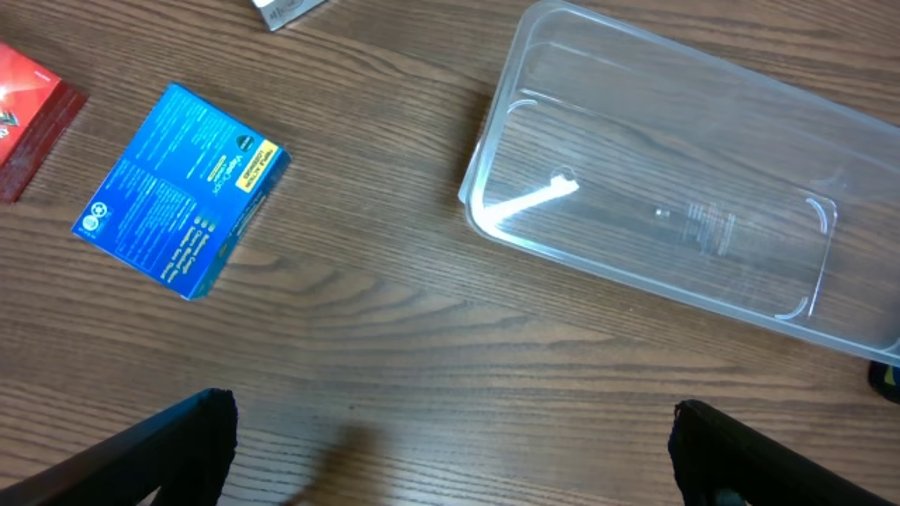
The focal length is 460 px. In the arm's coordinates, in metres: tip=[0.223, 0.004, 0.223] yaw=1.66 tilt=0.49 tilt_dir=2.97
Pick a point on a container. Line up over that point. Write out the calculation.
Container: pixel (679, 176)
Spot straight below the gripper: (405, 306)
Error right in the picture ≈ 0.210 m
Error up in the picture ≈ 0.100 m
Picture right, in the arm's axes = (cos(yaw), sin(yaw)) = (cos(1.66), sin(1.66)) = (-0.089, 0.996)
Picture up, in the arm's axes = (-sin(yaw), cos(yaw)) = (-0.996, -0.089)
Move = error right * picture right + error up * picture up = 0.210 * (-0.089, 0.996) + 0.100 * (-0.996, -0.089) = (-0.118, 0.200) m
Target = tip + move = (0.223, 0.004) + (-0.118, 0.200) = (0.105, 0.204) m
Length of the move = sqrt((-0.118)^2 + 0.200^2) = 0.232 m
Lined up already (within 0.02 m)? 0.232 >= 0.02, so no
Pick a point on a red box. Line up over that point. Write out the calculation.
Red box: pixel (42, 103)
Spot straight below the gripper: (405, 306)
Error right in the picture ≈ -0.220 m
Error up in the picture ≈ 0.125 m
Picture right, in the arm's axes = (cos(yaw), sin(yaw)) = (cos(1.66), sin(1.66)) = (-0.089, 0.996)
Picture up, in the arm's axes = (-sin(yaw), cos(yaw)) = (-0.996, -0.089)
Move = error right * picture right + error up * picture up = -0.220 * (-0.089, 0.996) + 0.125 * (-0.996, -0.089) = (-0.105, -0.230) m
Target = tip + move = (0.223, 0.004) + (-0.105, -0.230) = (0.118, -0.226) m
Length of the move = sqrt((-0.105)^2 + (-0.230)^2) = 0.253 m
Lined up already (within 0.02 m)? 0.253 >= 0.02, so no
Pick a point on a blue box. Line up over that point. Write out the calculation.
Blue box: pixel (189, 183)
Spot straight below the gripper: (405, 306)
Error right in the picture ≈ -0.135 m
Error up in the picture ≈ 0.079 m
Picture right, in the arm's axes = (cos(yaw), sin(yaw)) = (cos(1.66), sin(1.66)) = (-0.089, 0.996)
Picture up, in the arm's axes = (-sin(yaw), cos(yaw)) = (-0.996, -0.089)
Move = error right * picture right + error up * picture up = -0.135 * (-0.089, 0.996) + 0.079 * (-0.996, -0.089) = (-0.067, -0.141) m
Target = tip + move = (0.223, 0.004) + (-0.067, -0.141) = (0.156, -0.137) m
Length of the move = sqrt((-0.067)^2 + (-0.141)^2) = 0.156 m
Lined up already (within 0.02 m)? 0.156 >= 0.02, so no
